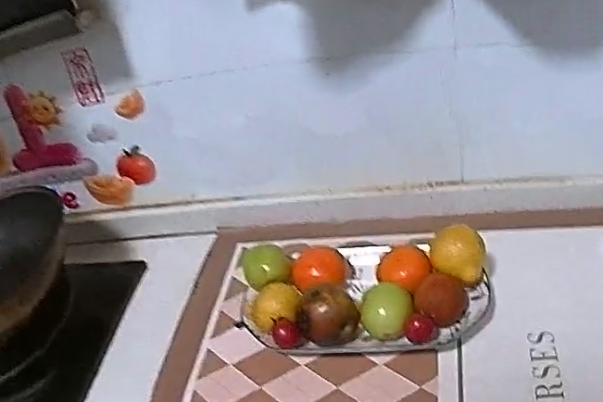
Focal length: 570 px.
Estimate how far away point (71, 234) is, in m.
0.82
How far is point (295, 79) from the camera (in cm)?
65.1
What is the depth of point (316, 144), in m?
0.71
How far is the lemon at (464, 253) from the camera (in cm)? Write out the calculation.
Physical size ≈ 6.1 cm
Edges: (433, 237), (484, 264)
Size in pixels = √((484 − 433)² + (264 − 237)²) = 58 px
Depth = focal length × physical size ÷ size in pixels = 570 × 6.1 ÷ 58 = 59.9 cm
